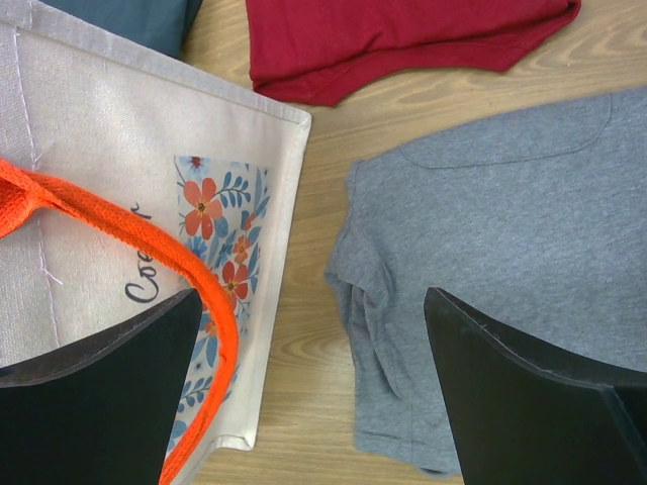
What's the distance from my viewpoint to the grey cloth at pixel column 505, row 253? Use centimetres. 28.8 cm
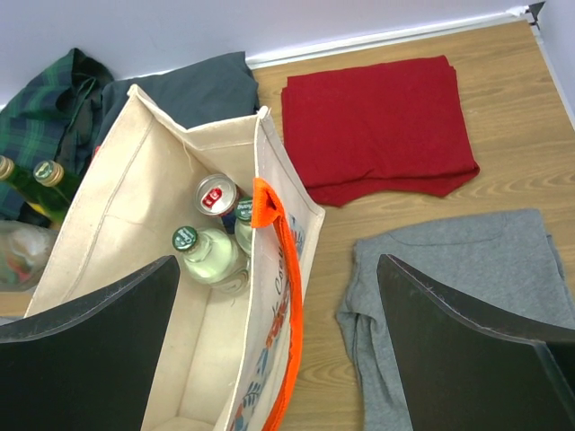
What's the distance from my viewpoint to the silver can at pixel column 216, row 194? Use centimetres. 40.7 cm
